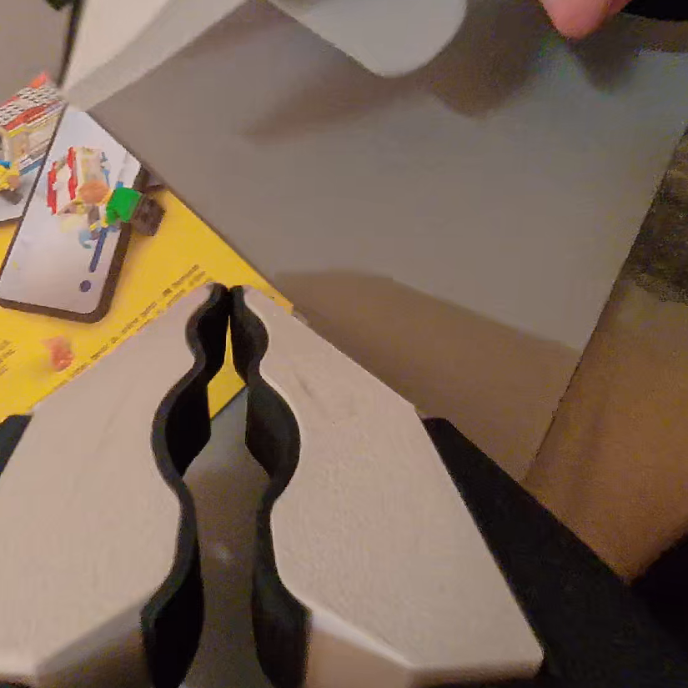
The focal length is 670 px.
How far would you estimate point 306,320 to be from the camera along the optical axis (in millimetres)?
174

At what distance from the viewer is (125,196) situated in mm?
172

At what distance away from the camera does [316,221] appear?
0.600 feet

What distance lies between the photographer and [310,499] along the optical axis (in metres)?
0.083

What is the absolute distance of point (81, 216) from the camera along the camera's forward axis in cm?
16.8

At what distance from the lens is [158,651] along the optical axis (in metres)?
0.067

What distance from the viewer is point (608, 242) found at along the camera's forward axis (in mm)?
199
